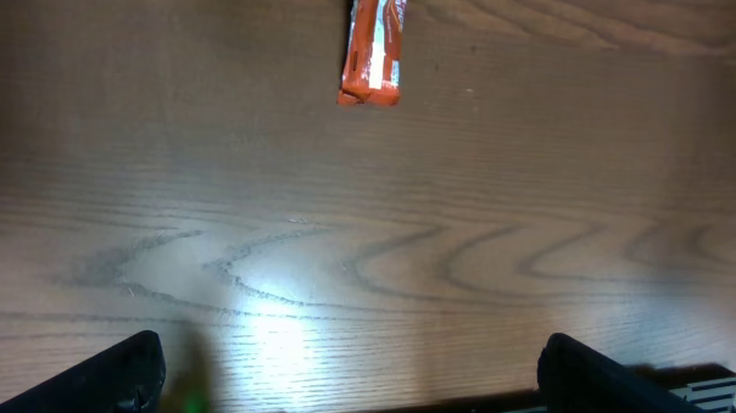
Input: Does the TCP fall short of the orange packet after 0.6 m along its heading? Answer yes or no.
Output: No
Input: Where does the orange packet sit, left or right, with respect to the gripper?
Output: Right
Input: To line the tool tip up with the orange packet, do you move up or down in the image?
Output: Up
